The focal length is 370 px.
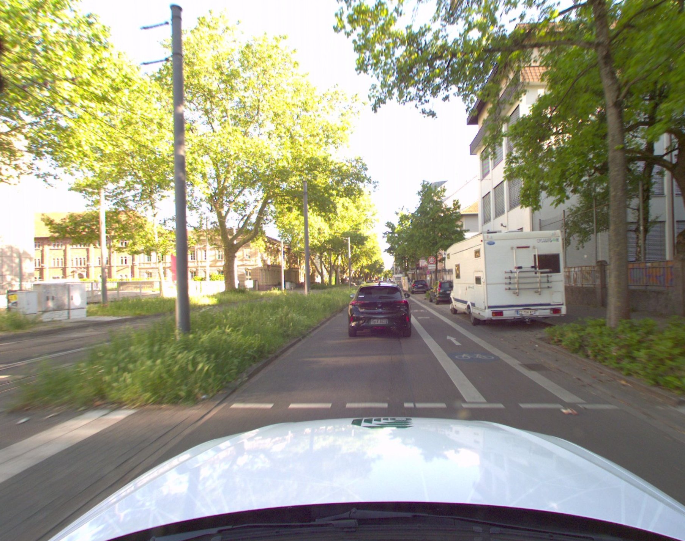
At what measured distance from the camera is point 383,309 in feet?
29.8

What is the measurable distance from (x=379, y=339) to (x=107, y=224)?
18.9 metres

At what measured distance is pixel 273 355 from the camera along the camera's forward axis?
7432 mm

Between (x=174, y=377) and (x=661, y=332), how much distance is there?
7.84 meters

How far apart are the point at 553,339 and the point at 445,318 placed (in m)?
7.47

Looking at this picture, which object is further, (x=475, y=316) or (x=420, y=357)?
(x=475, y=316)

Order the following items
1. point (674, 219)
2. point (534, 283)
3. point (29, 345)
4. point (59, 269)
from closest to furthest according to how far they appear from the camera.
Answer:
point (534, 283) → point (29, 345) → point (674, 219) → point (59, 269)

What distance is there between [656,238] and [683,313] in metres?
12.9

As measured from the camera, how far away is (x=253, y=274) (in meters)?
72.8

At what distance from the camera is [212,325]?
809 cm

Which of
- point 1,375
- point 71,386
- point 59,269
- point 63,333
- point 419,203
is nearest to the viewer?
point 71,386

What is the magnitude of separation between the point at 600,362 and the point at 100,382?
24.5ft

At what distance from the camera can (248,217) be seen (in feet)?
117

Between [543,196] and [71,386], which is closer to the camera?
[71,386]

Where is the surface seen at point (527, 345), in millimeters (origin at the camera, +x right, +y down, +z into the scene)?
(4354, 1737, 8215)

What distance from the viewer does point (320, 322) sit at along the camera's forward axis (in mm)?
12877

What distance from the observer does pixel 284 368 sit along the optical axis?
684 cm

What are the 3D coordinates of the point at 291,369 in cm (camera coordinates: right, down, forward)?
(-86, 172, 656)

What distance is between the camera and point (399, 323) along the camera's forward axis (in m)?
9.11

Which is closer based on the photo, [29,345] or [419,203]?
[29,345]

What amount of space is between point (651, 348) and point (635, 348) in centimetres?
53

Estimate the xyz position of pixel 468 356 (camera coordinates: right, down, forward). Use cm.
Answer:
(261, 175, 733)

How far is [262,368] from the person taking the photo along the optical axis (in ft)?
21.1
